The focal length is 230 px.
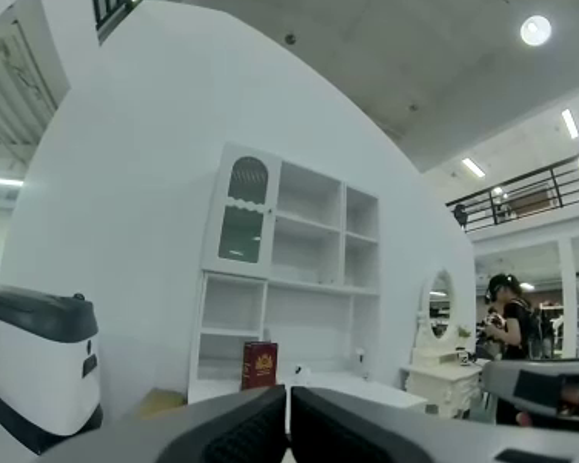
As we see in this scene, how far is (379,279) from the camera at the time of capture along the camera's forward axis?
1312mm

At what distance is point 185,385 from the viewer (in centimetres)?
96.2

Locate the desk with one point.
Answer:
(327, 385)

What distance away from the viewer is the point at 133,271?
1.040 meters

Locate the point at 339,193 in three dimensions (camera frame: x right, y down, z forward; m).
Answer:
(0.296, -0.233, 1.381)

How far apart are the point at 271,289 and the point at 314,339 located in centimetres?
41.1

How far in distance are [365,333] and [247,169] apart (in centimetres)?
115.0

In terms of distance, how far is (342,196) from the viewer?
1367 mm

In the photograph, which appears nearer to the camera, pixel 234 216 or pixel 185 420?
pixel 185 420

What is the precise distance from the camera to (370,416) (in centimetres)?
6.4

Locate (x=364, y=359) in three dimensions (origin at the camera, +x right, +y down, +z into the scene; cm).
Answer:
(45.9, 76.0, 123.2)

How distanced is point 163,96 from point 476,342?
12.461 ft

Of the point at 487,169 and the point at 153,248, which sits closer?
the point at 153,248

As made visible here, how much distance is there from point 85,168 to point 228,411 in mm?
1575

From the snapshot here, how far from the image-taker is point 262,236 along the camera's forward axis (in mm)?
1075

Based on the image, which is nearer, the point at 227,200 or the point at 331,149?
the point at 227,200

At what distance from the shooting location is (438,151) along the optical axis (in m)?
5.123

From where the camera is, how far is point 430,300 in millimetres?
1851
